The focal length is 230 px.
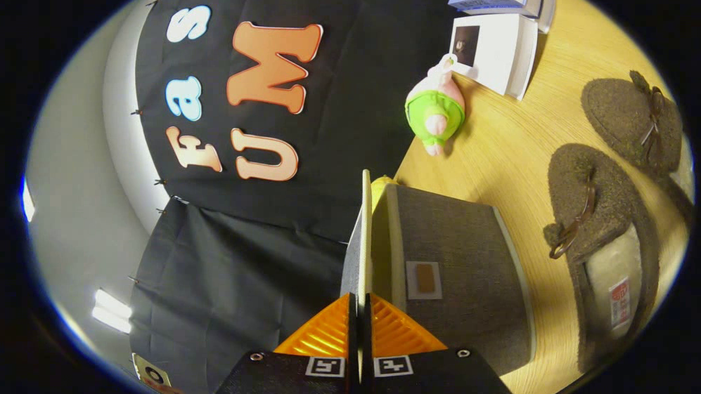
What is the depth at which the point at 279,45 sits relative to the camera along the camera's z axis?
1.820 ft

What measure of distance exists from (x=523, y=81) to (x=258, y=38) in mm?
750

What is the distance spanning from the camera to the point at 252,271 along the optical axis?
3.460 ft

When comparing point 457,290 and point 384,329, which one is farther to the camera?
point 457,290

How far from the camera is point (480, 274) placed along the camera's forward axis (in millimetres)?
186

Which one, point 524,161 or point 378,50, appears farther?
point 378,50

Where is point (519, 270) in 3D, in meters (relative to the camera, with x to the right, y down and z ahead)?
(0.192, 0.096, 0.198)

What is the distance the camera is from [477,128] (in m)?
0.357

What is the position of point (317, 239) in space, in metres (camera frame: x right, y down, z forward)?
(-0.182, 0.268, 1.232)

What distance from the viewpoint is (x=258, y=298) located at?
3.195 ft

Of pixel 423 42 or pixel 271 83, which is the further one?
pixel 271 83

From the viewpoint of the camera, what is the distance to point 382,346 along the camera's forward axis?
82 mm

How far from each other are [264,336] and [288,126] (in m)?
1.082

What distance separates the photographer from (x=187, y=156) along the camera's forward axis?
974 millimetres

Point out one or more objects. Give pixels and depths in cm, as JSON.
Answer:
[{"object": "grey fabric storage box", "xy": [459, 267], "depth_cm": 19.0}, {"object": "wooden table", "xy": [508, 147], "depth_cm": 26.8}]

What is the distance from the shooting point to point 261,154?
0.927 meters

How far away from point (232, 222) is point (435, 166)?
3.747 feet

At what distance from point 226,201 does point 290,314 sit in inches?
31.15
